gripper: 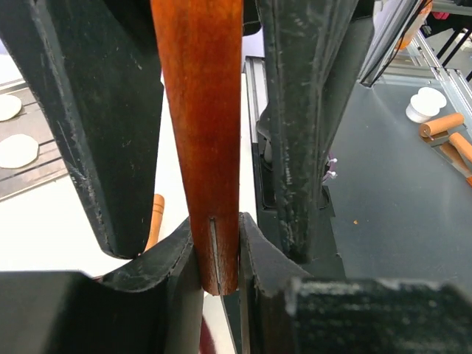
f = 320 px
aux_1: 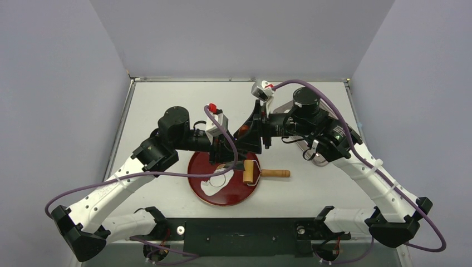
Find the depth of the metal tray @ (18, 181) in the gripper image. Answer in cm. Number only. 51.5
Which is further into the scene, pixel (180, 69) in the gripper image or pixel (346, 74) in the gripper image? pixel (346, 74) in the gripper image
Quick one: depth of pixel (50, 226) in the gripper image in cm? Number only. 48.3
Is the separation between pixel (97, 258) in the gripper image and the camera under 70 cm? Yes
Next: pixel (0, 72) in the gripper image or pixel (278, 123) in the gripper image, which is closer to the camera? pixel (278, 123) in the gripper image
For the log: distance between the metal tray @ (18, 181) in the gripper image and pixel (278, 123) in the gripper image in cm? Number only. 58.2
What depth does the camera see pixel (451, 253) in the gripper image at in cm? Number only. 54.8
